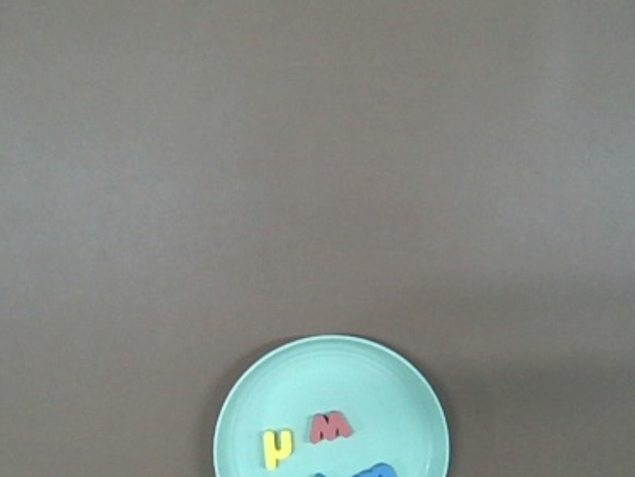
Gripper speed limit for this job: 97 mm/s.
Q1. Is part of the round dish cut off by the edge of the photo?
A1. Yes, the bottom of the dish is cut off by the photo's lower edge.

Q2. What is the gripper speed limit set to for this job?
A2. 97 mm/s

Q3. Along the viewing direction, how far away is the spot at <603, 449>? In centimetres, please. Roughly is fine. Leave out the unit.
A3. 58

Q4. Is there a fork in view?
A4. No, there is no fork in view.

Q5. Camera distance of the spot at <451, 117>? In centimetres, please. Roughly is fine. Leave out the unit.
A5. 58

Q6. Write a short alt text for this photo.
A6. Colorful letter shapes on a pale green plate

